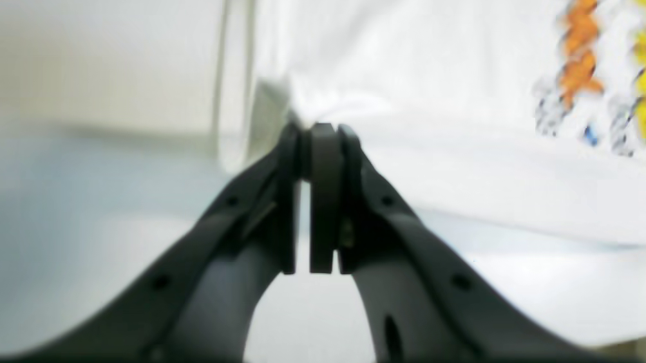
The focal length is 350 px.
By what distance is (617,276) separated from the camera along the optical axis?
0.272m

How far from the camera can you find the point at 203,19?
17.5 cm

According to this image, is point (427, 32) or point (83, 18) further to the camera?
point (427, 32)

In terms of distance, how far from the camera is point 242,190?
0.089 metres

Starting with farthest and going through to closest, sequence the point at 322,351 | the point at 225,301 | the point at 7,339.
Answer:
1. the point at 322,351
2. the point at 7,339
3. the point at 225,301

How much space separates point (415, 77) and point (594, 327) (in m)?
0.225

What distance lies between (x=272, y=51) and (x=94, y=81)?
0.087 metres

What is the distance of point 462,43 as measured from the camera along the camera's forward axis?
0.242 m

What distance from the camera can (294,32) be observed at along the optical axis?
19.4 cm

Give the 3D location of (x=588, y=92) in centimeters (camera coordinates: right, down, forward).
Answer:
(21.5, -7.3, 28.4)

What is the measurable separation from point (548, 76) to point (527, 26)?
0.141ft

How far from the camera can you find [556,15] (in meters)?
0.283

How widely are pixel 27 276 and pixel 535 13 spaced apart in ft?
1.190

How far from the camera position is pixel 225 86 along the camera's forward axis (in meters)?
0.179

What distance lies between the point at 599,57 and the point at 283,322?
0.332 metres

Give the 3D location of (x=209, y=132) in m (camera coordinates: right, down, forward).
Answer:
(-0.057, -0.025, 0.175)

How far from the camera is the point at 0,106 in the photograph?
143 mm

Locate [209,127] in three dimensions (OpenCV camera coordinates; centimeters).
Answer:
(-5.8, -2.7, 17.5)

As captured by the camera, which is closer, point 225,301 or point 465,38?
point 225,301

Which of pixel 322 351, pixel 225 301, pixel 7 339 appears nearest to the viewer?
pixel 225 301

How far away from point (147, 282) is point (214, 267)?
0.46 inches

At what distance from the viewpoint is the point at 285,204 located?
9.2 cm
